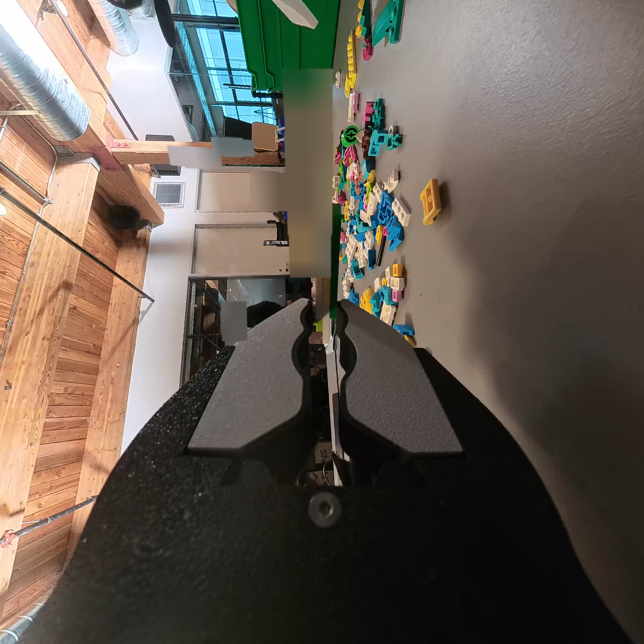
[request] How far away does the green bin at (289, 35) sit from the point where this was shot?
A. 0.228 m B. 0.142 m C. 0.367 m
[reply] C. 0.367 m
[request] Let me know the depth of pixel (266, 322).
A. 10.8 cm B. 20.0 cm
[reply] A. 10.8 cm
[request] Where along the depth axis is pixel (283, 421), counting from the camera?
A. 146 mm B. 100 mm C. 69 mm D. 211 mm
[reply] C. 69 mm
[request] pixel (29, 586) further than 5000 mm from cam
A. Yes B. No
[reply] B. No
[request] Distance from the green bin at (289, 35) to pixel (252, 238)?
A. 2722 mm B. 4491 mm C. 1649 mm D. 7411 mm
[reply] B. 4491 mm
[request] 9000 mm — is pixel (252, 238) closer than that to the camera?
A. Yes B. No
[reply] A. Yes
